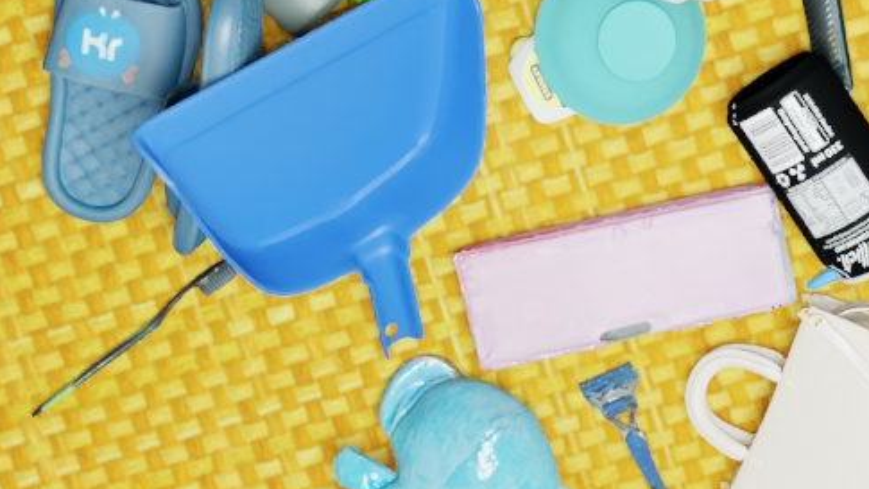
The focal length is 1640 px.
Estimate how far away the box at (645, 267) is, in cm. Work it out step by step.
Edges: (466, 310), (786, 241)
Physical size ≈ 23.1 cm
Apparent size = √((786 − 466)² + (310 − 241)²) = 327 px
Depth = focal length × physical size ÷ apparent size = 1640 × 23.1 ÷ 327 = 115.9 cm
